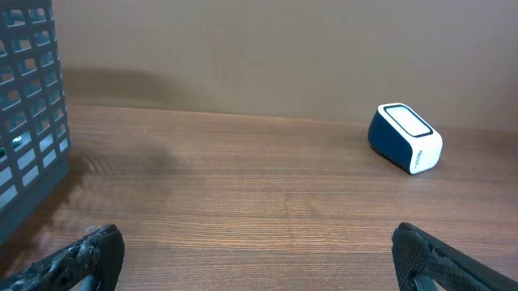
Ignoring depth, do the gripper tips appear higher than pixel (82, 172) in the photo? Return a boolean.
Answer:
False.
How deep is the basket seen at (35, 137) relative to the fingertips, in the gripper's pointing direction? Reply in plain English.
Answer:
Projected onto the approach axis, the distance from the fingertips to the basket seen at (35, 137) comes to 7.5 inches.
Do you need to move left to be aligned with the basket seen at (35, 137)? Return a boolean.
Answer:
true
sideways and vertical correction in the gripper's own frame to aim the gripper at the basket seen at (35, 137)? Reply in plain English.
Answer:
To line the gripper up with the basket seen at (35, 137) in its own frame, it should move 9.8 inches left and 1.8 inches down.
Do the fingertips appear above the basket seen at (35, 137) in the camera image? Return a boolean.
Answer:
False.
